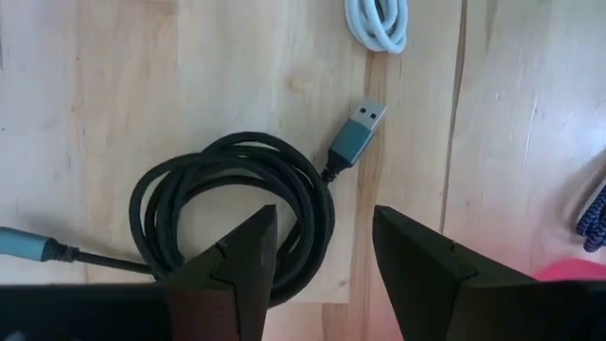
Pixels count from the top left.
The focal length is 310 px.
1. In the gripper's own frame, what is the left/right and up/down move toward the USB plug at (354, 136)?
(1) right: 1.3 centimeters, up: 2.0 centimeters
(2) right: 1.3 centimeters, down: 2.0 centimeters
1
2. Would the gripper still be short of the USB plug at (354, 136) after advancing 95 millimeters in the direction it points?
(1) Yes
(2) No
2
